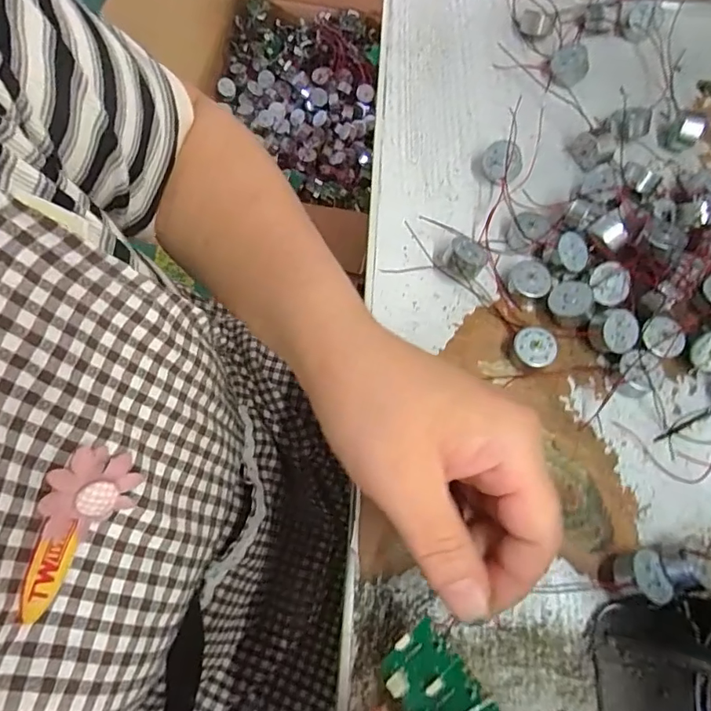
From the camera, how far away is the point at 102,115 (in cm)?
21.4

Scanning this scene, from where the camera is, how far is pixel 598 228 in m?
0.288

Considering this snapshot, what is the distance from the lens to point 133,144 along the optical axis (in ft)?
0.779

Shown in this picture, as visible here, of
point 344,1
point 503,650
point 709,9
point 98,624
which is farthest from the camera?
point 344,1

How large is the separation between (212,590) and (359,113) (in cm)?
63.8

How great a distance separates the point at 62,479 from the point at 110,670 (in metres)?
0.083

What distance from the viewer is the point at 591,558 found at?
0.249 metres

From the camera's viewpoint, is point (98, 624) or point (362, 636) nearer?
point (98, 624)

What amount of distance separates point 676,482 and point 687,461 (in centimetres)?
1.4

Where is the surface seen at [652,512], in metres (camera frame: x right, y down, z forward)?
(0.152, 0.081, 0.256)

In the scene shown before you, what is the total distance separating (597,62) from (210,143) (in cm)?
28.1

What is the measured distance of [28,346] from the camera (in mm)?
172

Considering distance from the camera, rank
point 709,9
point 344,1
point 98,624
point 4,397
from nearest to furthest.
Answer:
point 4,397, point 98,624, point 709,9, point 344,1

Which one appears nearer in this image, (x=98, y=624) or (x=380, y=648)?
(x=98, y=624)

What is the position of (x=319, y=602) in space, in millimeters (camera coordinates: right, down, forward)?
(-30, 211, 428)

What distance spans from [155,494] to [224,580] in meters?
0.161

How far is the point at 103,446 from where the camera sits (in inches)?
7.71

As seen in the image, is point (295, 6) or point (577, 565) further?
point (295, 6)

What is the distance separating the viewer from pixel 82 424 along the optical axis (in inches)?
7.44

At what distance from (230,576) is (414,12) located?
1.448 feet

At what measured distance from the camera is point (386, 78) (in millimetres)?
361

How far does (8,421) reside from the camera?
0.563ft

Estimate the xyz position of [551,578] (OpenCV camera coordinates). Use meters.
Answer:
(0.096, 0.110, 0.246)
